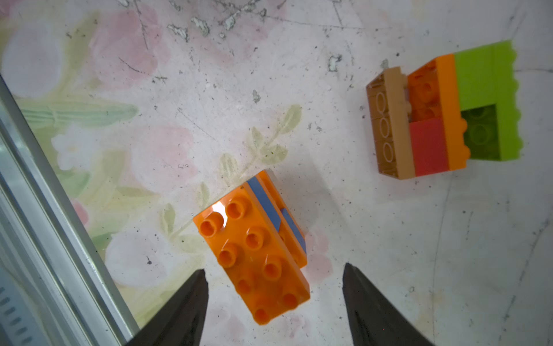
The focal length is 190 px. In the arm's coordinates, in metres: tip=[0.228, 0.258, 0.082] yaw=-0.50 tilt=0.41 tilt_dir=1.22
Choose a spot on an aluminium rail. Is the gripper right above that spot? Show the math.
Aluminium rail: pixel (45, 209)
Going straight down, the gripper lands at: (275, 279)
Offset right in the image ~ -0.230 m
Offset up in the image ~ 0.008 m
Image right, in the arm's axes = (cos(yaw), sin(yaw)) = (cos(-0.50), sin(-0.50)) = (0.878, -0.479)
Image up, in the arm's axes = (-sin(yaw), cos(yaw)) = (0.479, 0.878)
Move = offset right * image right + offset up * image up = -0.230 * (0.878, -0.479) + 0.008 * (0.479, 0.878) = (-0.198, 0.117) m
New position = tip + move = (0.228, 0.258) + (-0.198, 0.117) = (0.030, 0.375) m
Distance to move = sqrt((-0.198)**2 + 0.117**2) = 0.230 m
Lined up (within 0.02 m)? 0.230 >= 0.02, so no
